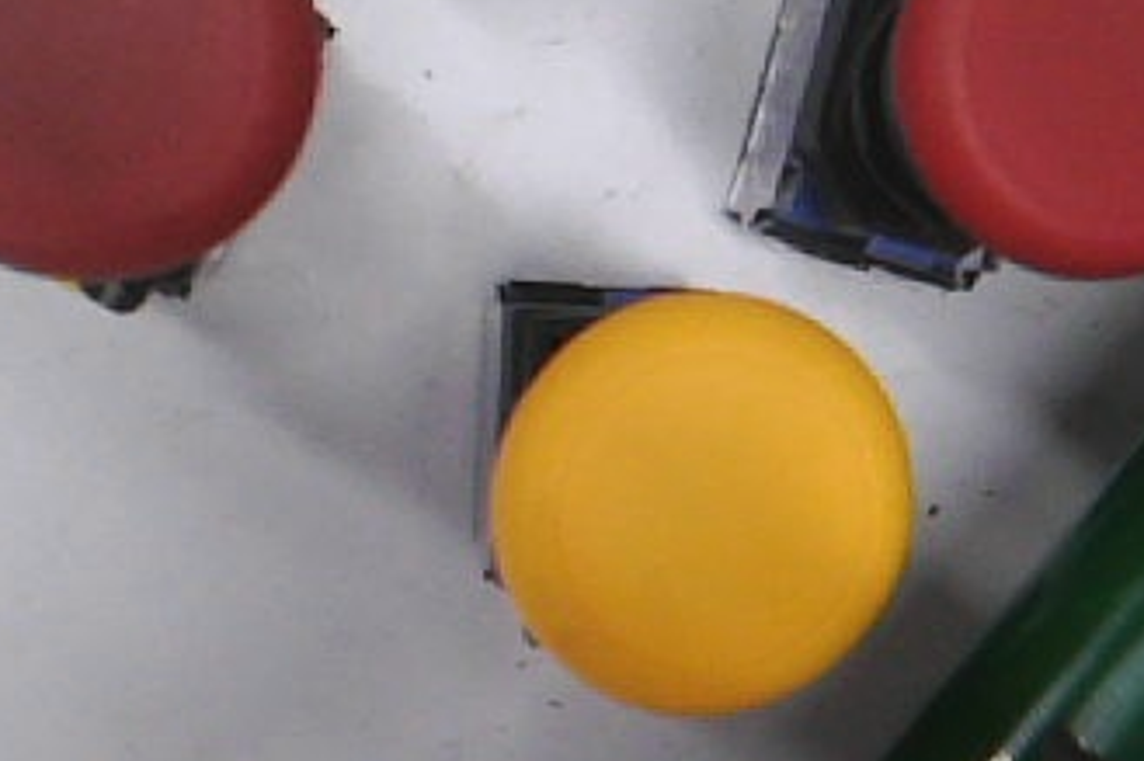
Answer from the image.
Q1. Calling sorted(objects, key=lambda o: o.y) on pixel coordinates with y pointing down, which is last, the yellow button near [707, 463] or the red button near [74, 15]?
A: the yellow button
B: the red button
A1. A

Q2. If I poke the left side of the red button near [74, 15], as seen in the image, does it move closer to the yellow button near [707, 463]?
A: yes
B: no
A2. A

Q3. Viewed in portrait after an anticlockwise quarter-turn, does the red button near [74, 15] lie toward the top or bottom?
A: bottom
B: top
A3. A

